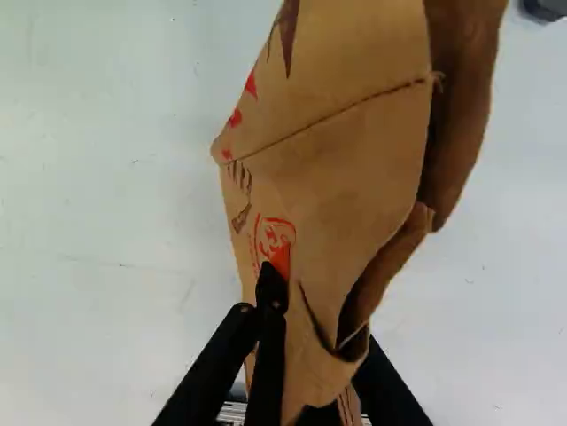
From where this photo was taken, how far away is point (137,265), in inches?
16.5

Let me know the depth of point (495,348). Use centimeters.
46.8

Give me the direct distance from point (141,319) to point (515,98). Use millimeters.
797

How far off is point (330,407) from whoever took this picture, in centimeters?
8.2

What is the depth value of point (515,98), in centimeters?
31.8

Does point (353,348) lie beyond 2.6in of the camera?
Yes

